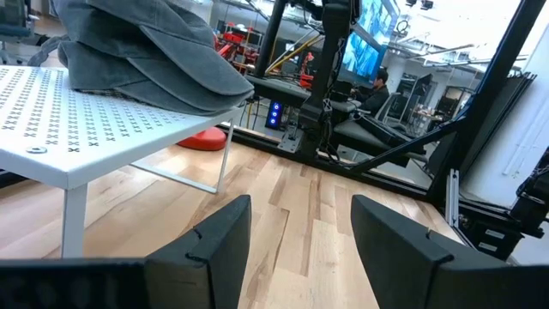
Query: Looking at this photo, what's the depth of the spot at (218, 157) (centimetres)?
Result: 63.7 cm
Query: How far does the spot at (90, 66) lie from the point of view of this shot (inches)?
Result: 11.3 in
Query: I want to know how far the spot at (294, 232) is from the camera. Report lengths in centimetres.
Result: 43.2 cm
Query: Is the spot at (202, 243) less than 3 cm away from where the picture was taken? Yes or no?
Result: No
